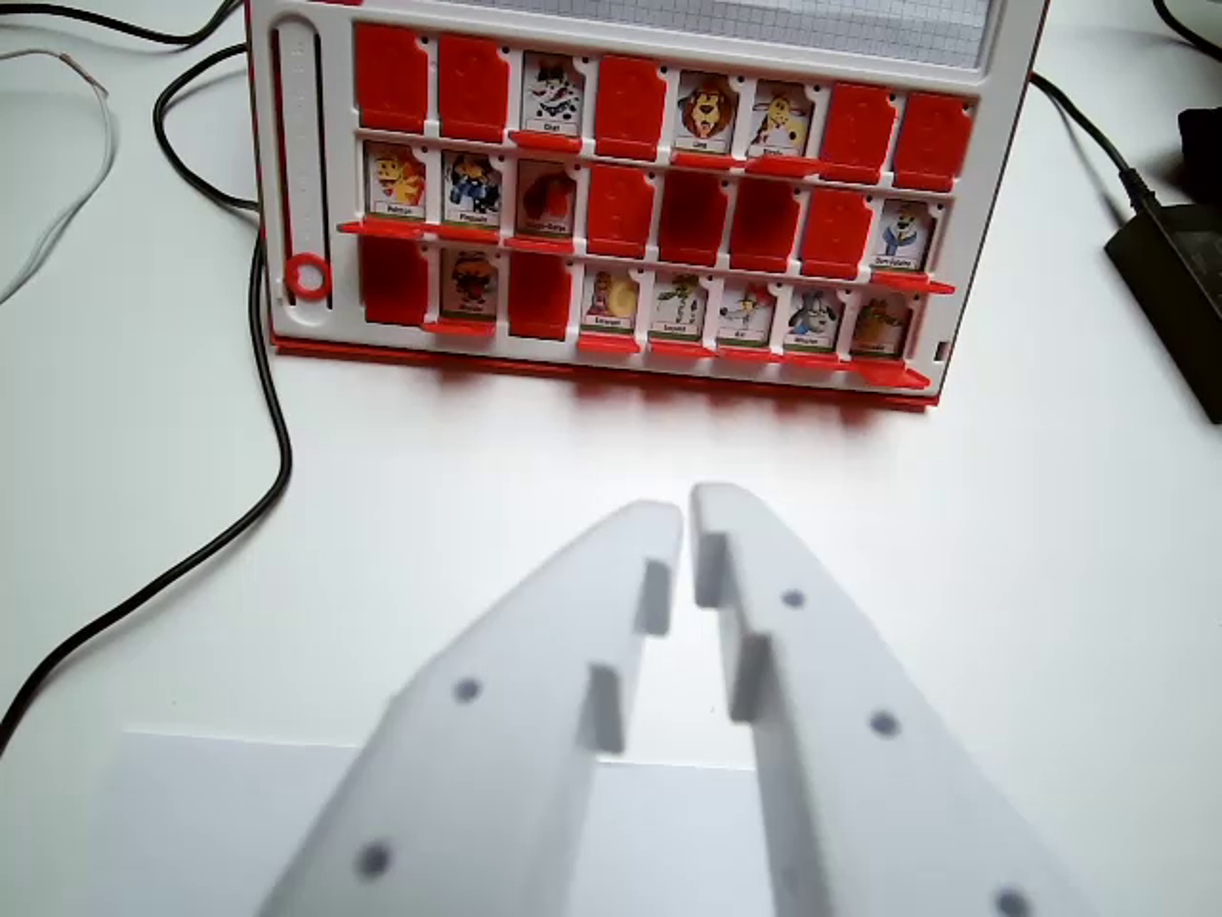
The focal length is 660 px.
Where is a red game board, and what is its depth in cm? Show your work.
Position in the image: (631, 191)
Edge pixels: (265, 200), (990, 204)
Size in the image = √((990 − 265)² + (204 − 200)²) = 725 px
Real size ≈ 30.5 cm
Distance from the camera = focal length × real size / size in the image = 660 × 30.5 / 725 = 27.8 cm
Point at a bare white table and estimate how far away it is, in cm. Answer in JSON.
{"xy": [993, 554], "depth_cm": 29.3}
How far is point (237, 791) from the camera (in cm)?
22.4
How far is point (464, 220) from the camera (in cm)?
28.6
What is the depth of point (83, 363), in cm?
28.9
